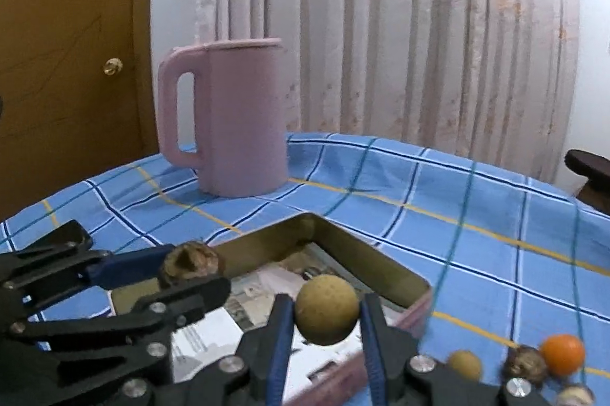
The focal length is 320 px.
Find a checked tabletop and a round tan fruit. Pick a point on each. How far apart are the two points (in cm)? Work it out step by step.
Checked tabletop: pixel (517, 242), depth ≈ 33.2 cm
Round tan fruit: pixel (327, 309), depth ≈ 11.0 cm
Difference across the image ≈ 22.9 cm
Depth difference = 33.2 − 11.0 = 22.2 cm
Distance = √(difference across the image² + depth difference²) = √(22.9² + 22.2²) = 31.9 cm
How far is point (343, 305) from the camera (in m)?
0.11
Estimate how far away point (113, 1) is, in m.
0.66
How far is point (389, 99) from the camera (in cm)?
121.7
